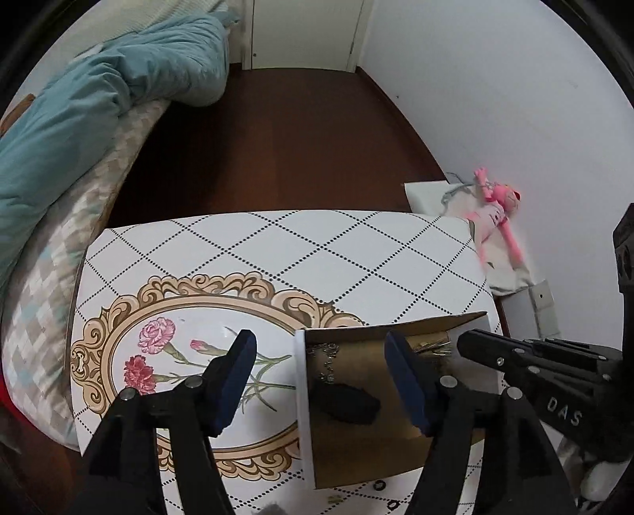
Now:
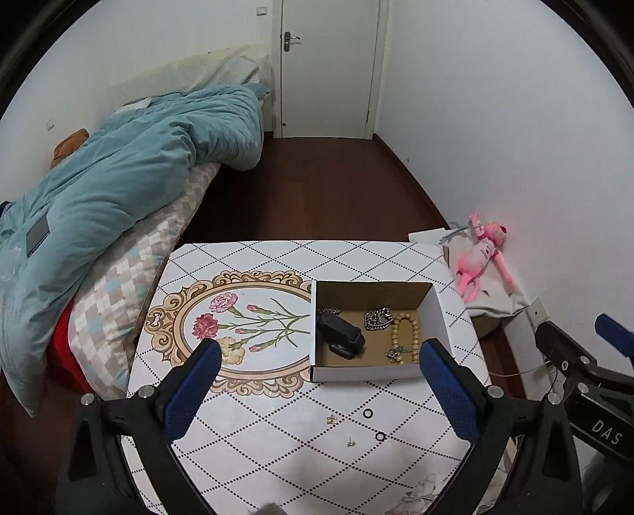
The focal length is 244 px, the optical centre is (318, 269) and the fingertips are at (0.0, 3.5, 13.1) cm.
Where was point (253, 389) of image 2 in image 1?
[223, 471]
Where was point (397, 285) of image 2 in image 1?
[436, 321]
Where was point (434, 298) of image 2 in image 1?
[484, 325]
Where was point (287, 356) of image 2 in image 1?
[264, 426]
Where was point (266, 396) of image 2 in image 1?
[243, 479]
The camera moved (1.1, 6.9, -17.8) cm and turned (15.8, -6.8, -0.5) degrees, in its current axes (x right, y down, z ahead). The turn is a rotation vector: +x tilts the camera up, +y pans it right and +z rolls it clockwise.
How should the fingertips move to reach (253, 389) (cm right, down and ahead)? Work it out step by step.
Same point in image 1: (223, 471)
Lens distortion: too large to triangulate
Estimated depth ≈ 28.9 cm
Right of the camera ≈ -8.8 cm
Down from the camera ≈ 15.9 cm
Offset = (right, down, depth) - fingertips = (-8.8, 15.9, 28.9) - (0.0, 3.5, 13.1) = (-8.8, 12.4, 15.8) cm
Is that point where the fingertips would close? no
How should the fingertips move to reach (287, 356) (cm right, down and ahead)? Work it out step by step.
Same point in image 1: (264, 426)
Lens distortion: too large to triangulate
Estimated depth ≈ 32.3 cm
Right of the camera ≈ -4.3 cm
Down from the camera ≈ 12.1 cm
Offset = (right, down, depth) - fingertips = (-4.3, 12.1, 32.3) - (0.0, 3.5, 13.1) = (-4.3, 8.6, 19.2) cm
Is that point where the fingertips would close? no
